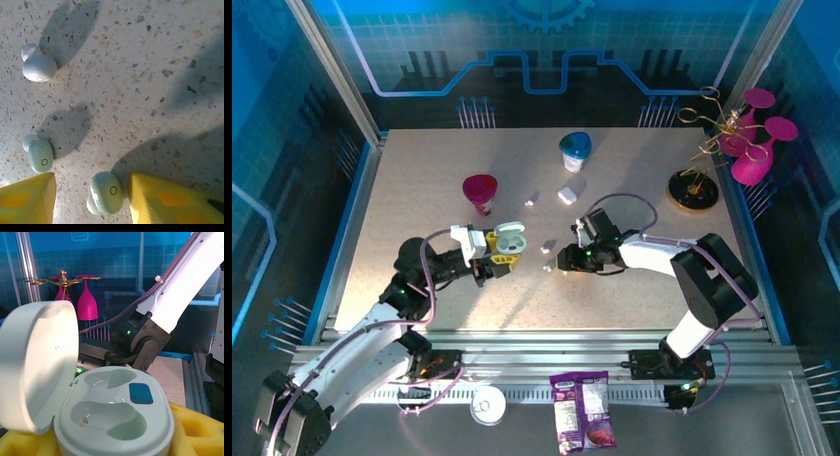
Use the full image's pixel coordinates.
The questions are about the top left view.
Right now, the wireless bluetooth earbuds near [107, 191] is 9 mm from the gripper tips.
